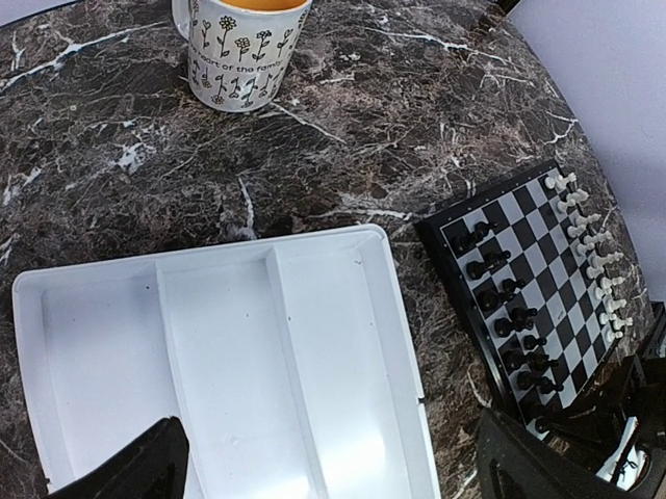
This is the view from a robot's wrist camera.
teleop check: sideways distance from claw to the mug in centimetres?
6.0 to the left
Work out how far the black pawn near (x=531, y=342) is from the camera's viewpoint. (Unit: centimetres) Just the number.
31.1
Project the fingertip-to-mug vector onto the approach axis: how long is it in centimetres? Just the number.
19.1
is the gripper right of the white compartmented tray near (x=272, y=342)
Yes.
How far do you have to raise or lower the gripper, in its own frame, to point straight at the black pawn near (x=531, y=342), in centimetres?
12.4 down
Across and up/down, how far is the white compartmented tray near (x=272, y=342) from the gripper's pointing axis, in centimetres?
4.1 to the left, 7.7 down
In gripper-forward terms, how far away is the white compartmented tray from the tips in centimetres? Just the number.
14.2
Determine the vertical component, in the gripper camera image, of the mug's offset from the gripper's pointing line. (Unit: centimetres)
12.9 up
